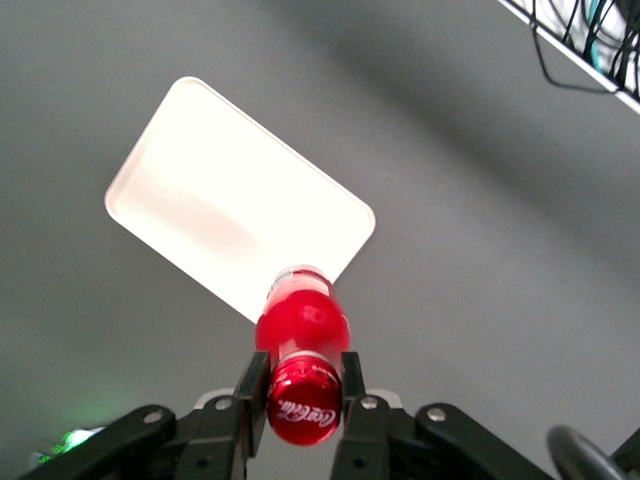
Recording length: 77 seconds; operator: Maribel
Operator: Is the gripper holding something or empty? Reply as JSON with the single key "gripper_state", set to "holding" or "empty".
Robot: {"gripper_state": "holding"}
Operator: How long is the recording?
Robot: 77 seconds
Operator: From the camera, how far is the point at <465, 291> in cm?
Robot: Around 60.6 centimetres.
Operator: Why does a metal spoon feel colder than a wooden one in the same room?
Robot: Metal conducts heat away from your hand faster than wood does.
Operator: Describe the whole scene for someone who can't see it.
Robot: Black gripper fingers at the bottom of the view hold a red Coca-Cola bottle, which overlaps a white rectangular tray. The tray lies on a plain grey surface. A tangle of cables shows in the top right corner, and a green glow is at the lower left.
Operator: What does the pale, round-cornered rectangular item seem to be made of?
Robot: Smooth plastic, it seems
